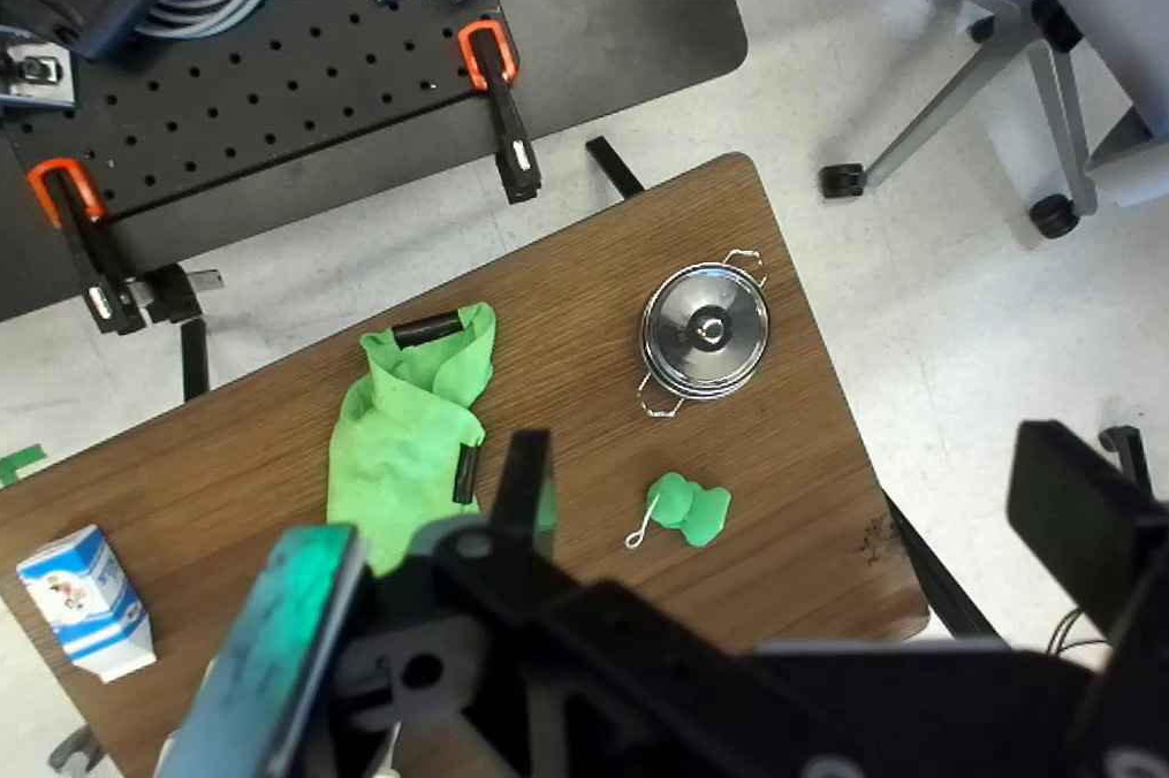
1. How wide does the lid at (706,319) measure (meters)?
0.103 m
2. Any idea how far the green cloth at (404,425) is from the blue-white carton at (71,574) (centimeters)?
24.4 cm
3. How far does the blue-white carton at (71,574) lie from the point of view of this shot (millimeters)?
573 mm
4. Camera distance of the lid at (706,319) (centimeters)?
63.5 cm
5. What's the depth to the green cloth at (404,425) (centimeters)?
58.5 cm
